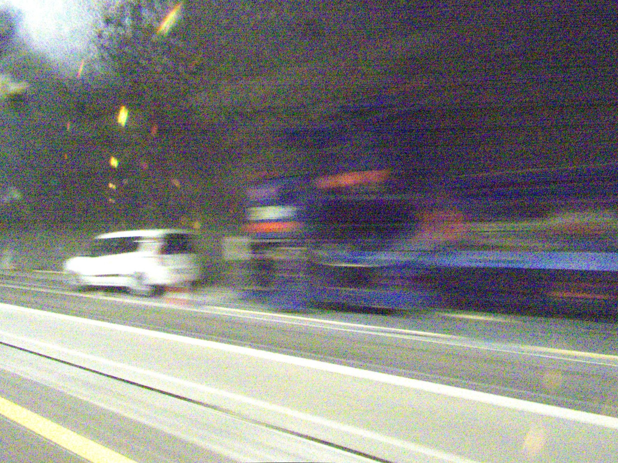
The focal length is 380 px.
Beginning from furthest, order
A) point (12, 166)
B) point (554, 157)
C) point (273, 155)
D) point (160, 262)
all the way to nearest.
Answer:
1. point (12, 166)
2. point (273, 155)
3. point (160, 262)
4. point (554, 157)

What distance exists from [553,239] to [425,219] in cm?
211

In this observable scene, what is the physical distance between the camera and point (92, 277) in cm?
1109

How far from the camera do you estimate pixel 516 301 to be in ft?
25.9

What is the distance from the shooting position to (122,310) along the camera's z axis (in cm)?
821

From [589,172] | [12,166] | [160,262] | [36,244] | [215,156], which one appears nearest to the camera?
[589,172]

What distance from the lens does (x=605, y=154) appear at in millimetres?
8055

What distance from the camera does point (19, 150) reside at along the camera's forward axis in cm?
1661

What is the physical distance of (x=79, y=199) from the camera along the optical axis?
17036 millimetres

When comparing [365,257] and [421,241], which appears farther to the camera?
[365,257]

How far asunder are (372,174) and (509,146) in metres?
3.36

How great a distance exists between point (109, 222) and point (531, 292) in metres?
16.0

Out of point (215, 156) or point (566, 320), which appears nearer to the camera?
point (566, 320)

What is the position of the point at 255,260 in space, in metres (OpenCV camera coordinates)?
(-1.32, 0.68, 9.19)

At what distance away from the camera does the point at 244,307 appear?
873 centimetres

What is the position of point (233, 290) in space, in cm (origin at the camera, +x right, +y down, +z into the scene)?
(-231, 171, 1136)

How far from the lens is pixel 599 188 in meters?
6.59

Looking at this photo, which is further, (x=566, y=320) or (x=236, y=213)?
(x=236, y=213)

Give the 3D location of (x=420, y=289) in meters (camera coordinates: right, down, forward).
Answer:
(2.34, 1.17, 8.13)

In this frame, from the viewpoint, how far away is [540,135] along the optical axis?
27.7 feet

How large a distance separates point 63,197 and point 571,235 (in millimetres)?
19667

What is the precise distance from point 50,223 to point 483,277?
20211 mm

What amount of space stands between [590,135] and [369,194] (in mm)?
4490
